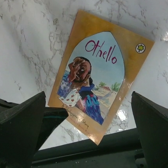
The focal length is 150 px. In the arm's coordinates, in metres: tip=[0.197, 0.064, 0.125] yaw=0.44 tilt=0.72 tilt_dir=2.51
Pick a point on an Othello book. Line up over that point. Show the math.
Othello book: at (94, 78)
Going straight down, the gripper lands at: (113, 72)
Error right in the image ~ -0.032 m
Error up in the image ~ -0.014 m
Image right, in the arm's axes = (cos(yaw), sin(yaw)) = (cos(0.44), sin(0.44)) = (0.905, 0.426)
Image up, in the arm's axes = (-sin(yaw), cos(yaw)) = (-0.426, 0.905)
Move = error right * image right + error up * image up = -0.032 * (0.905, 0.426) + (-0.014) * (-0.426, 0.905) = (-0.023, -0.026) m
New position = tip + move = (0.197, 0.064) + (-0.023, -0.026) = (0.174, 0.038) m
Length of the move = sqrt((-0.023)**2 + (-0.026)**2) = 0.035 m
Lined up before moving (within 0.02 m)? 0.035 >= 0.02, so no
